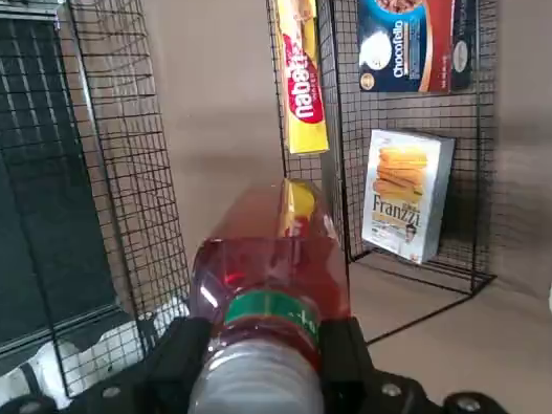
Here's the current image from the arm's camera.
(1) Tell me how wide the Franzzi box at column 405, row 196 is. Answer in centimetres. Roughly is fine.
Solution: about 10 cm
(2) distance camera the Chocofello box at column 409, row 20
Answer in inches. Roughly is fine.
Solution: about 17 in
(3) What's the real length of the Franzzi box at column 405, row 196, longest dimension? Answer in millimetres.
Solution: about 159 mm
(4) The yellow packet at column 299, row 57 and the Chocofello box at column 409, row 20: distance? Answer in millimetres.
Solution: about 158 mm
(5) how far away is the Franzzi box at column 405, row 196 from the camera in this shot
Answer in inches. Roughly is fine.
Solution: about 20 in
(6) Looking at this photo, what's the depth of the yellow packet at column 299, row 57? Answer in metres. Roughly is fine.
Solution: about 0.35 m
